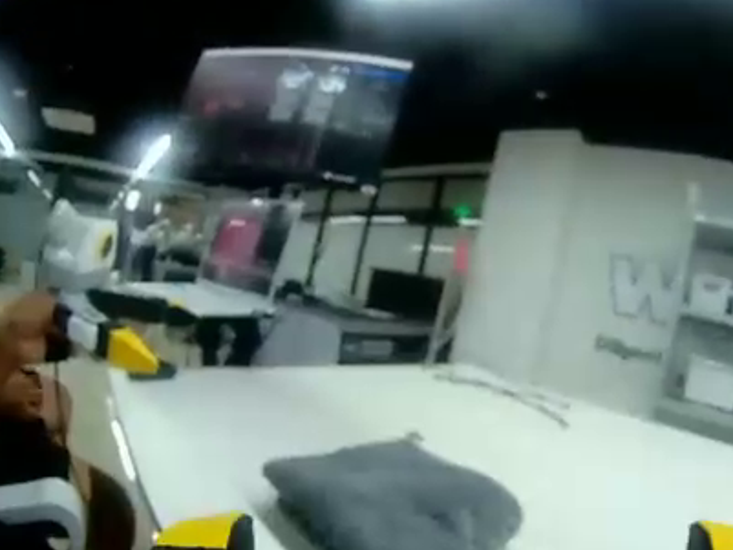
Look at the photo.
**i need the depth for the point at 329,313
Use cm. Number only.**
269.8

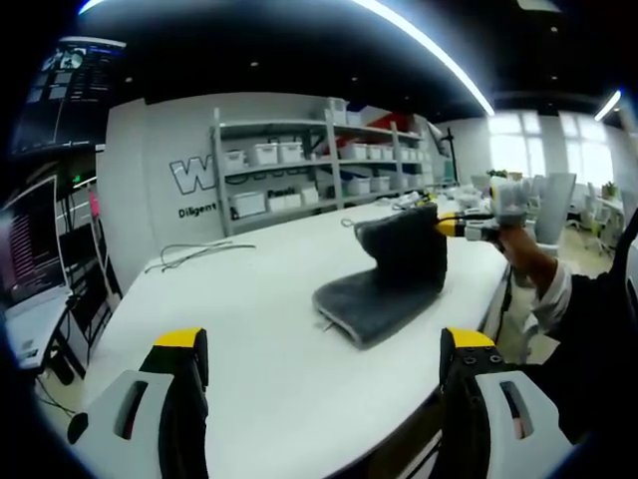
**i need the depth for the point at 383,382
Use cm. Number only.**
19.7

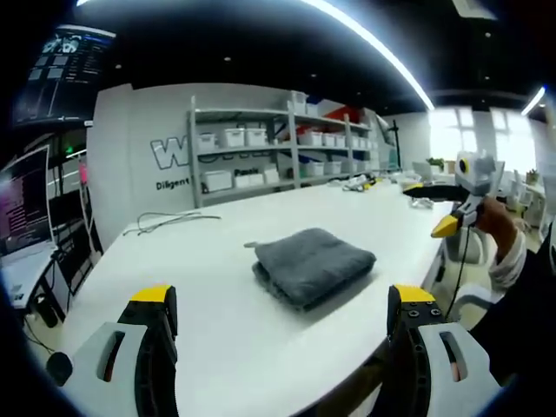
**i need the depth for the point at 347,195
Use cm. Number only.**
112.6

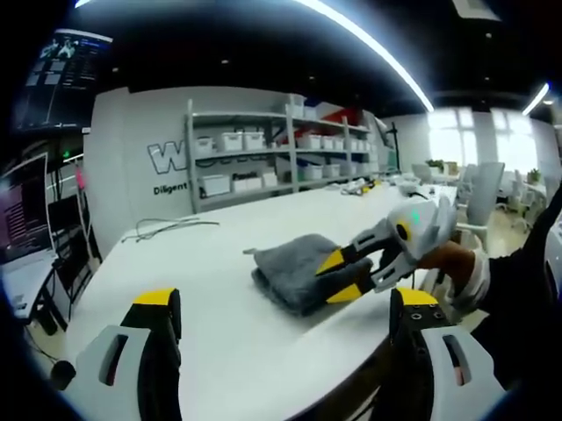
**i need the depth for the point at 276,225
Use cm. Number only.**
74.3

